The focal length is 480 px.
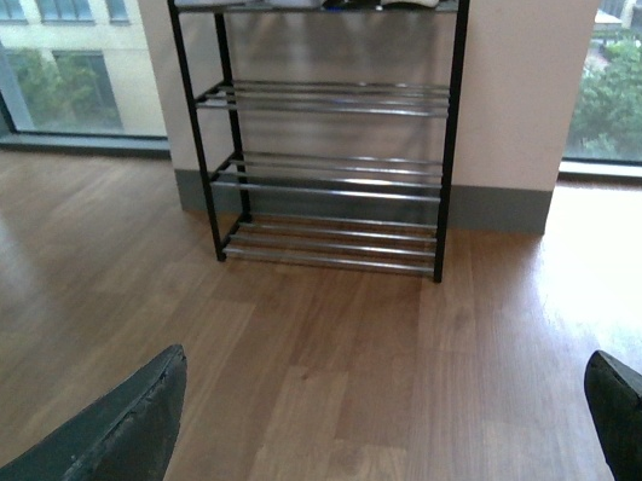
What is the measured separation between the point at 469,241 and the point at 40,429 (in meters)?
0.94

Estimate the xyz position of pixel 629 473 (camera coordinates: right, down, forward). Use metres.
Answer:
(0.055, 0.042, 0.081)

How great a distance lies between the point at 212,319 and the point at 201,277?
15.1 cm

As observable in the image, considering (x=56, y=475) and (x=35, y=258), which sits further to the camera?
(x=35, y=258)

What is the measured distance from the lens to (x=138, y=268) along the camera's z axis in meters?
1.14

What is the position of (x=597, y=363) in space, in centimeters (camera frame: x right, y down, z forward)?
(5.5, 2.4, 9.1)

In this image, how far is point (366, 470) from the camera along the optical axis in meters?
0.68

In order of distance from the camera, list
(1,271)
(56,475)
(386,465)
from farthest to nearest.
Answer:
(1,271)
(386,465)
(56,475)

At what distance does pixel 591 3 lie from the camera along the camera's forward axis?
2.797 ft

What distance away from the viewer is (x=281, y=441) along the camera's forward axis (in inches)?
28.80

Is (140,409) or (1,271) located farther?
(1,271)

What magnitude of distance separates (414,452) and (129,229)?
93.7 centimetres

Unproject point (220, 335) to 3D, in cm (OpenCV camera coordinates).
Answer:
(-19.3, 18.4, 93.9)

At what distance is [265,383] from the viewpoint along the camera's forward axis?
82.8 centimetres

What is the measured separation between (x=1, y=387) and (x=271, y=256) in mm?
568

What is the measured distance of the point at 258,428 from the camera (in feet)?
2.48

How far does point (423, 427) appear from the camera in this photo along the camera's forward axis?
727mm

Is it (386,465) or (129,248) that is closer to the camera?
(386,465)

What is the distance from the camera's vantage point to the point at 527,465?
660 mm

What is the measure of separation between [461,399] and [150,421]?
30.13 inches

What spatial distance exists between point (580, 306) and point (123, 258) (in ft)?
3.38

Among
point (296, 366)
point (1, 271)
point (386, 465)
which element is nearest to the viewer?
point (386, 465)

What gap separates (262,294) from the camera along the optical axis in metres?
1.03
